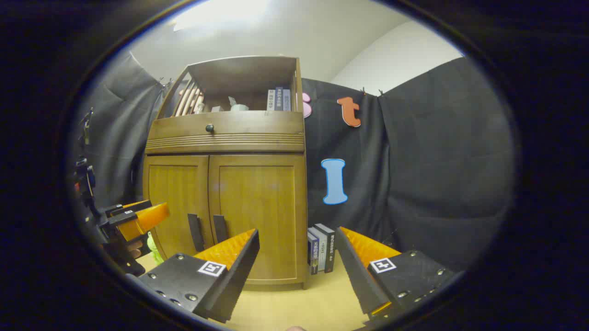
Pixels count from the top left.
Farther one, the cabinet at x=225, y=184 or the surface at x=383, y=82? the surface at x=383, y=82
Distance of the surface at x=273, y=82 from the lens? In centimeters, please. 73.4 cm
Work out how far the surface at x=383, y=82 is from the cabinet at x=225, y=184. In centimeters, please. 159.8 cm
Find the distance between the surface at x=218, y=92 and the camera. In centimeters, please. 76.5 cm
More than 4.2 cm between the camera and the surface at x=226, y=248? yep
